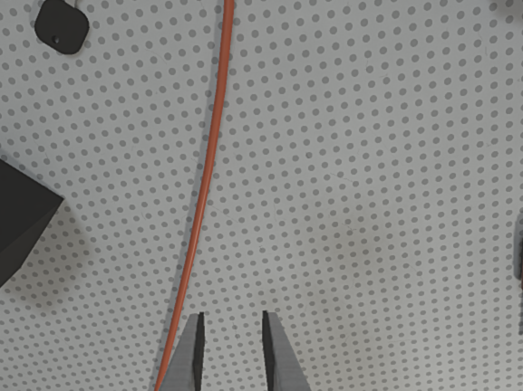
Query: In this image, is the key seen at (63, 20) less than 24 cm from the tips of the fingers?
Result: Yes
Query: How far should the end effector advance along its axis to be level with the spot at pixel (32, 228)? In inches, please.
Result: Roughly 3.0 in
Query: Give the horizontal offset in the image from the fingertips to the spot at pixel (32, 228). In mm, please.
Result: Left 111 mm
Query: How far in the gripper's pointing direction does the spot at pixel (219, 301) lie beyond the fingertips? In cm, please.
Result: Roughly 10.7 cm
